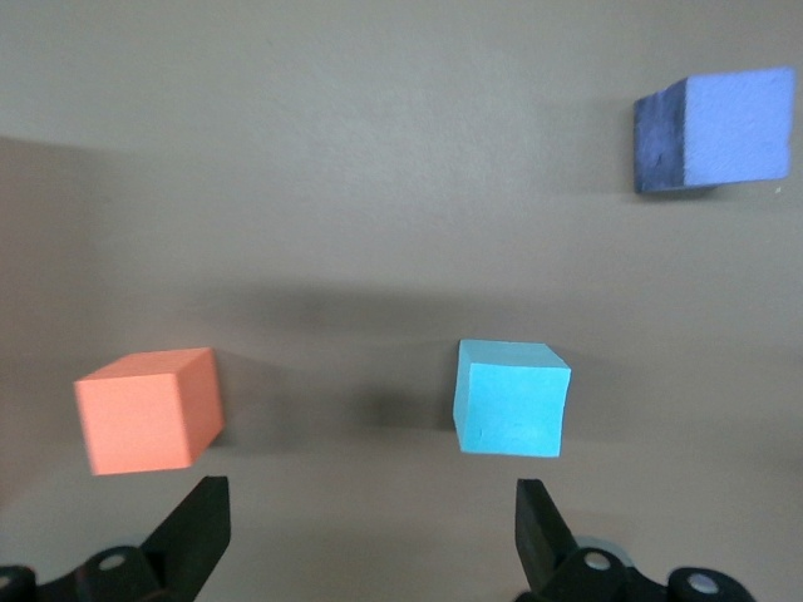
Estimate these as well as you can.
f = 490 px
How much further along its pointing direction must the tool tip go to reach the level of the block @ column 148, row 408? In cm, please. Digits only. 12.7
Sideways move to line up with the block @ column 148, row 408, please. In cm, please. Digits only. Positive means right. -14.5
